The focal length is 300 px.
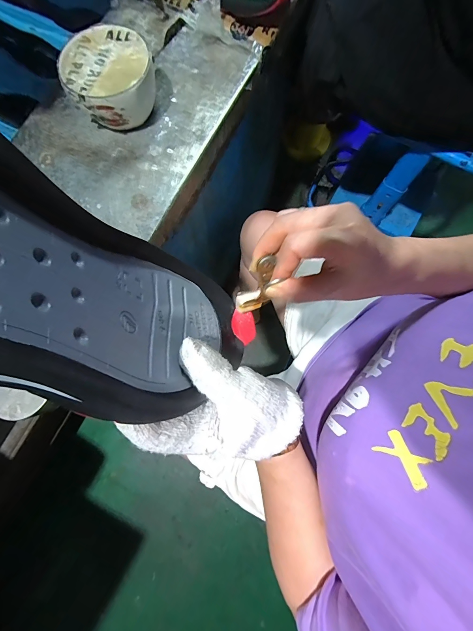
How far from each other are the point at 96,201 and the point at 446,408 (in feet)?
1.379

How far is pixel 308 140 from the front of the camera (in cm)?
110.6

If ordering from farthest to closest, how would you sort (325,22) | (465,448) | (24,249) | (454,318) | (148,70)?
1. (325,22)
2. (148,70)
3. (454,318)
4. (465,448)
5. (24,249)

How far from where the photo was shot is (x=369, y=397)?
245mm

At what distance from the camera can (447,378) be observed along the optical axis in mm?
211

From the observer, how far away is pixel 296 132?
3.579ft

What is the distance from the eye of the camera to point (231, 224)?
720 mm

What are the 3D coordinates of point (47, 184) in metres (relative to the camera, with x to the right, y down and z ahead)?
(-0.087, -0.061, 0.138)

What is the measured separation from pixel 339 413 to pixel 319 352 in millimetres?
133

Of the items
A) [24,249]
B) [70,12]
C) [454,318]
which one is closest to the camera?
[24,249]

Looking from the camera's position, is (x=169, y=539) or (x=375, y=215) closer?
(x=375, y=215)

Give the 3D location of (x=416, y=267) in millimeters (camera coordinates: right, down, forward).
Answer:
(143, -38, 236)

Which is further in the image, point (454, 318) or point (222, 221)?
point (222, 221)

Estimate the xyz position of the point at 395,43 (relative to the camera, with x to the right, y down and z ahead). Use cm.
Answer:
(22.1, -37.8, 41.4)

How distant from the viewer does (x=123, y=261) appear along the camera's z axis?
19.0cm

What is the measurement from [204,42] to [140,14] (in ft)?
0.366

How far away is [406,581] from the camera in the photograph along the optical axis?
0.162m

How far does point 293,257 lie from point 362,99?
45.0 centimetres

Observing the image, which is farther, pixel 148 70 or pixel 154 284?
pixel 148 70

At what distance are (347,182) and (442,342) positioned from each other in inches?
38.46

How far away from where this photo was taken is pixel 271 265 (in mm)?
248

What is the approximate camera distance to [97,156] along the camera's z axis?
393 mm

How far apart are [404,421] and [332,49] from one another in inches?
22.44
